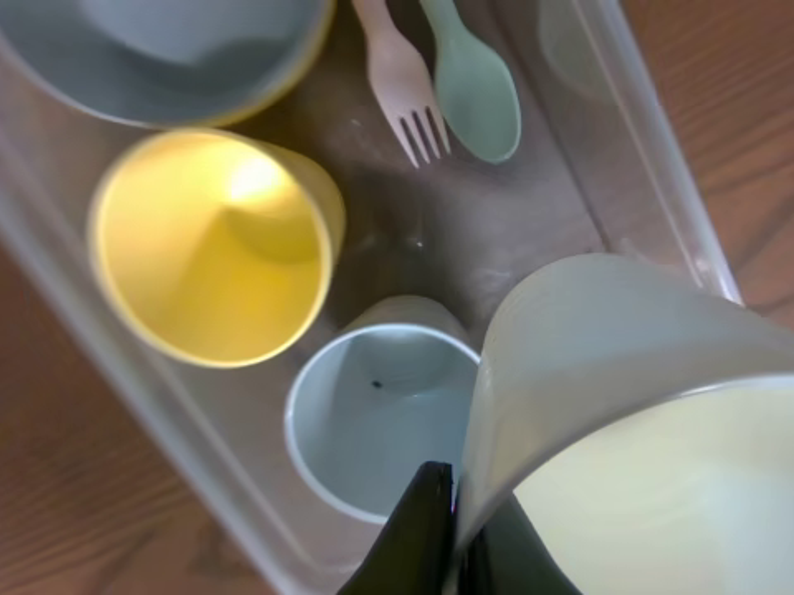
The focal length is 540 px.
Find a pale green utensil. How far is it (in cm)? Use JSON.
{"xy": [478, 101], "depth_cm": 24.1}
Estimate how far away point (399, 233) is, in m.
0.257
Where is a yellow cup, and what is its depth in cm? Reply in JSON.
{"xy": [217, 230], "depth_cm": 23.3}
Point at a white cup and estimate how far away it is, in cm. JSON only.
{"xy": [382, 387], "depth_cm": 27.6}
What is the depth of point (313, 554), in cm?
30.3
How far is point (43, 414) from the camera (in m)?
0.281
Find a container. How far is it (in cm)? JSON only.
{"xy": [460, 223], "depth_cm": 25.6}
